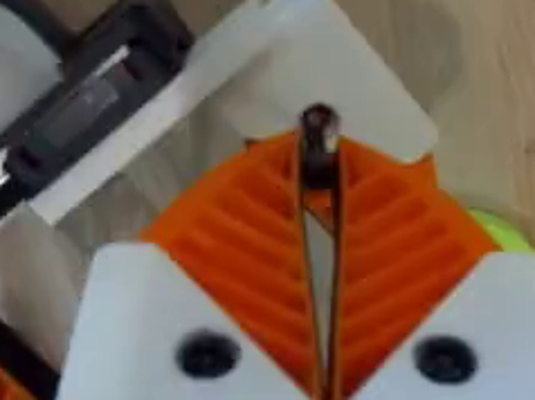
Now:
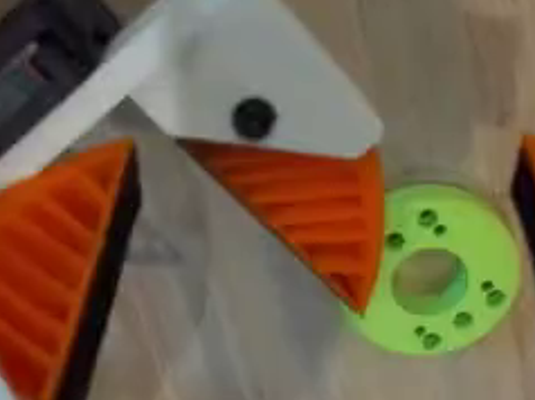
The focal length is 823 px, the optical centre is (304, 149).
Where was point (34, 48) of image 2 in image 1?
[125, 52]
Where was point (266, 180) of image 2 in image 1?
hidden
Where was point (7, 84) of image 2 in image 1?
[101, 83]
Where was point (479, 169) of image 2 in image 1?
[510, 195]
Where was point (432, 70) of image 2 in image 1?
[465, 98]
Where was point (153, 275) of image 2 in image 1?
hidden
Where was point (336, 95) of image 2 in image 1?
[392, 104]
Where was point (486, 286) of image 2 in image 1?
hidden
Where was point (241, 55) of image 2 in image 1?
[307, 65]
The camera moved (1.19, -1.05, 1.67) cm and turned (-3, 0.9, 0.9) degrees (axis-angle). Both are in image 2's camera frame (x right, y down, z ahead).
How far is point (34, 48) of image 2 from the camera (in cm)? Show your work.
In image 1: (125, 52)
Lens distortion: small
With the camera's turn undone = (125, 52) rotated by (3, -0.9, -0.9) degrees = (108, 11)
Parallax in x = 108 - 34 = 74 px
Pixels from centre = 108 - 304 = -196 px
Depth = (focal length * move right - pixels from centre * move ahead) / parallax = (823 * 1.19 - (-196) * 1.67) / 74 = (979.37 - (-327.32)) / 74 = 1306.69 / 74 = 17.7 cm
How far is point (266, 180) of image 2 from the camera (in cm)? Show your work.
In image 1: hidden, so can't triangulate
Depth: about 21.6 cm
